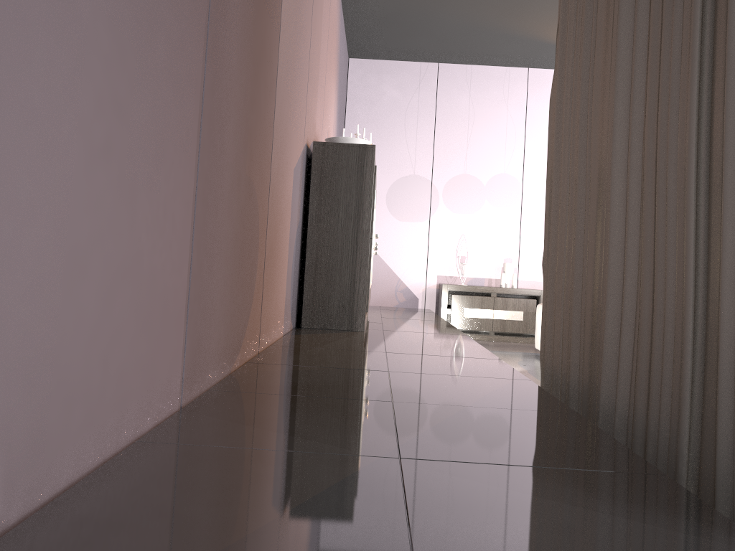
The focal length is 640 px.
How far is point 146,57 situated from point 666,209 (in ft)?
4.13

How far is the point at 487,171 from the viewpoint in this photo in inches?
276

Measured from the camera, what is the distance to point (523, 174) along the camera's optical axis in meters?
7.01

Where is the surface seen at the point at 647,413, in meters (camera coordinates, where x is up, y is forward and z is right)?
(-0.44, 1.64, 0.72)

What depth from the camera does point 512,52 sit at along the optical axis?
21.6 ft

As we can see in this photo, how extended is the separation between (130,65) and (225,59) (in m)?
0.67

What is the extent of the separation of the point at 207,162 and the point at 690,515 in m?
1.26

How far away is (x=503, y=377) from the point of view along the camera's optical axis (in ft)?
7.33

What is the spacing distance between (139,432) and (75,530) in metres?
0.45

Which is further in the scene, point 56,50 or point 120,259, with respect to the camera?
point 120,259

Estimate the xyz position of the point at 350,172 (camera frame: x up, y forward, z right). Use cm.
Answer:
(41, 366, -10)

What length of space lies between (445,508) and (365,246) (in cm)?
273

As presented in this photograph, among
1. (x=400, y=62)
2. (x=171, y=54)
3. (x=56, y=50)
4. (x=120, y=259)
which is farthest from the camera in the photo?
(x=400, y=62)

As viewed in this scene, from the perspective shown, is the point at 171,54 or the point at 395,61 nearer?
the point at 171,54

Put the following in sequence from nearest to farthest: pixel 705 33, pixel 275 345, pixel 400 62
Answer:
pixel 705 33 → pixel 275 345 → pixel 400 62

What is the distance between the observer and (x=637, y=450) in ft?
5.48

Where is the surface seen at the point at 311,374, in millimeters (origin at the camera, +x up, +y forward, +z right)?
(-423, 2056, -180)

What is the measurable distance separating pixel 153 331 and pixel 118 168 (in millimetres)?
374

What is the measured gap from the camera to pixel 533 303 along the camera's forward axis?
6.53 meters

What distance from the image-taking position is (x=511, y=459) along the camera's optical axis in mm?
1225

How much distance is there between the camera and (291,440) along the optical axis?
1271 millimetres

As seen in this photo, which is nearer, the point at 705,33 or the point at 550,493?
the point at 550,493

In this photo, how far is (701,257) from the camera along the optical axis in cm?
145
